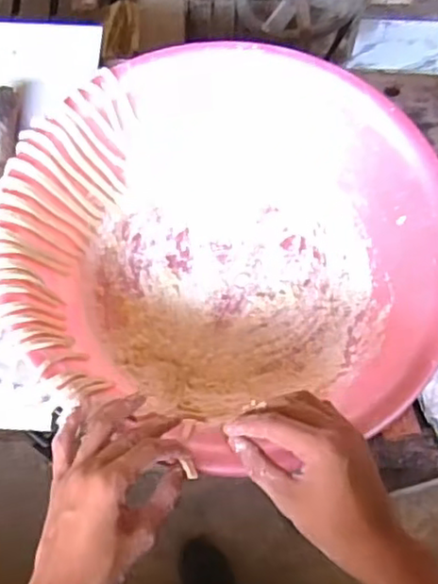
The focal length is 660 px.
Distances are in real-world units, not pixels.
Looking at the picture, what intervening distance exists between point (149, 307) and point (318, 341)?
0.18 m

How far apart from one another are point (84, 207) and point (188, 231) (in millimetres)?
115

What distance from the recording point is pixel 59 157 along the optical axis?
2.116 feet

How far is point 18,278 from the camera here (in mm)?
578

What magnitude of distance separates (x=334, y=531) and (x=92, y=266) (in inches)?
15.08

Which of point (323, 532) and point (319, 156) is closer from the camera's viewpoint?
point (323, 532)

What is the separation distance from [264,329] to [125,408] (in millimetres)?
209

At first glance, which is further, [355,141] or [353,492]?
[355,141]

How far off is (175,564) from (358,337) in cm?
89.0

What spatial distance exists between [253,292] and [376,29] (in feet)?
4.38

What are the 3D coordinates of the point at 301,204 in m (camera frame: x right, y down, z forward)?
(0.090, -0.096, 0.724)

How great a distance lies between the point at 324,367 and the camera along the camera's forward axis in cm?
65.5

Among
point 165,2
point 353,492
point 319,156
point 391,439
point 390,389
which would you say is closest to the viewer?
point 353,492

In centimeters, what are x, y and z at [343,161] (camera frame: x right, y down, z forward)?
(13.1, -13.8, 70.2)

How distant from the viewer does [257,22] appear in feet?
3.66

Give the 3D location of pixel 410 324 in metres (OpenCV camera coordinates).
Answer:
(0.172, 0.029, 0.600)

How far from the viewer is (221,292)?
69.0 centimetres

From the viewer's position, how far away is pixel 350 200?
2.316 ft

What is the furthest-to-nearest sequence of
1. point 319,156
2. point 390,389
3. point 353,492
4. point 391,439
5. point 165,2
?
point 165,2 > point 319,156 > point 391,439 > point 390,389 > point 353,492

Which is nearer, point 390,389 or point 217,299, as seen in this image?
point 390,389

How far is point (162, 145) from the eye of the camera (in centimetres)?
70.6

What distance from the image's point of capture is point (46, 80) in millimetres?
781

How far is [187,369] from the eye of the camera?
66.0 cm
